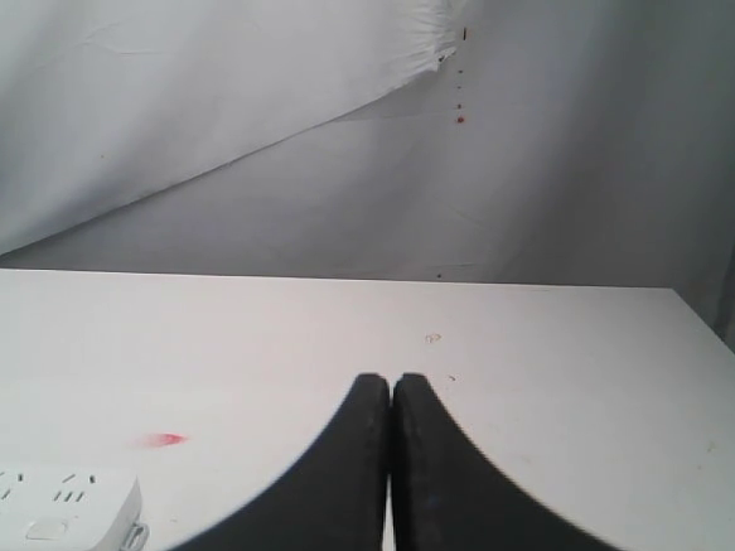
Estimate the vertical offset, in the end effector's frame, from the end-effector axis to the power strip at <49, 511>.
The up/down move of the end effector in its own frame that lines it up with the power strip at <49, 511> is 17cm down.
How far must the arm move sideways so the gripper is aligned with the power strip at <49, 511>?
The lateral shift required before the jaws line up with the power strip at <49, 511> is 18cm to the left.
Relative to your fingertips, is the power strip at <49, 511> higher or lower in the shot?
In the shot, the power strip at <49, 511> appears lower than the fingertips.
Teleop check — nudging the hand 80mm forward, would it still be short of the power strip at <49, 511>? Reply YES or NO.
YES
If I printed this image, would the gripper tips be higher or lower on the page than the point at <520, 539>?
The gripper tips are higher in the image.
